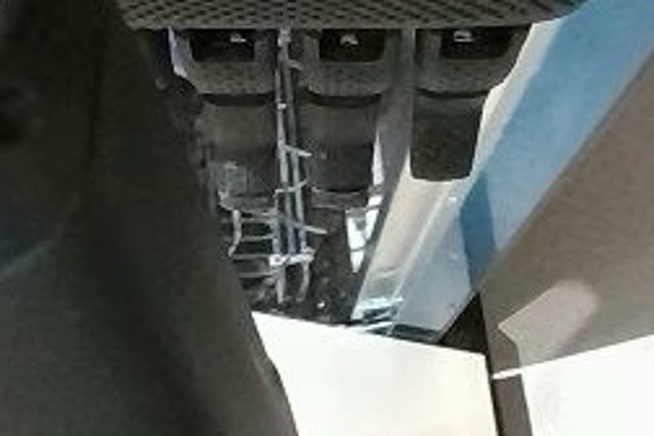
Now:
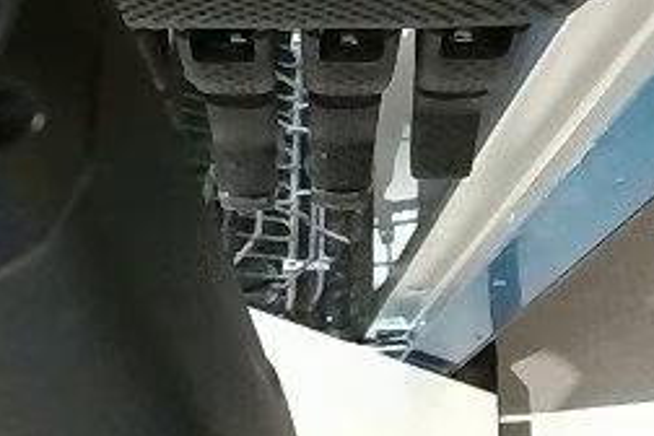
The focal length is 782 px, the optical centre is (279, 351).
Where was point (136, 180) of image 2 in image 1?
on the gripper
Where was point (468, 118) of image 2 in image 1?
on the gripper
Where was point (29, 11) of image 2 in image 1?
on the gripper
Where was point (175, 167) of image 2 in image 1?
on the gripper
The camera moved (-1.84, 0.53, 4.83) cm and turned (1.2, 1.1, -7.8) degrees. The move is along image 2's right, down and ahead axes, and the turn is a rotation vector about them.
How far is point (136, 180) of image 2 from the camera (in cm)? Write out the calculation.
Same point in image 1: it moves with the camera, so can't triangulate
Depth by eye ≈ 5.6 cm
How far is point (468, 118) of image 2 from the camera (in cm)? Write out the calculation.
Same point in image 1: it moves with the camera, so can't triangulate
Depth by eye ≈ 16.5 cm
